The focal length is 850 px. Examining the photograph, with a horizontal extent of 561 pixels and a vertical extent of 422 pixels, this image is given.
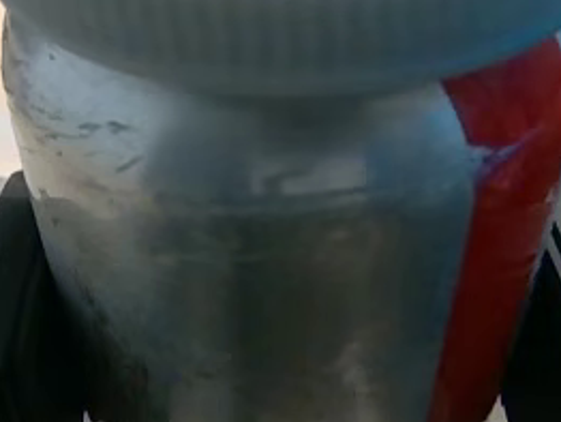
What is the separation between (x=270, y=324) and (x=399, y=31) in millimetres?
33

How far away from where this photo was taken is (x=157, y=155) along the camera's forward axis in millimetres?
71

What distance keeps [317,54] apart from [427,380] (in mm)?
44

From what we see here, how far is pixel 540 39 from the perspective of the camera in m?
0.069

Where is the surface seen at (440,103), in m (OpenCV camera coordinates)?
(0.013, -0.009, 0.069)

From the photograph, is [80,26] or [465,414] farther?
[465,414]

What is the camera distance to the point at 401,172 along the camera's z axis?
72mm

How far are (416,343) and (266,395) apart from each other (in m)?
0.016

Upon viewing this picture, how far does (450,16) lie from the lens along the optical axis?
62mm

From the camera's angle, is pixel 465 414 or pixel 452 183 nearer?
pixel 452 183

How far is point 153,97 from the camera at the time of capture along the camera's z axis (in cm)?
6.9

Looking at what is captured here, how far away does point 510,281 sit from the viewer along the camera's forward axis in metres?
0.089

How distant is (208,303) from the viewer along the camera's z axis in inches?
3.19

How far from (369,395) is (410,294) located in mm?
15

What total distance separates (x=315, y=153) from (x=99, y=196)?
21 millimetres

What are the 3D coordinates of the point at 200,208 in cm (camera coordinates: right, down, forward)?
(-0.7, 0.0, 7.3)

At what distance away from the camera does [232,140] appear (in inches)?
2.72

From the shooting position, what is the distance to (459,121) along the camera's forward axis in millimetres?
71

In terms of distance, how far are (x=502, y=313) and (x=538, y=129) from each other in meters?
0.025

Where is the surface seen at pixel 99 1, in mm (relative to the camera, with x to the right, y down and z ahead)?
(-14, -16, 63)
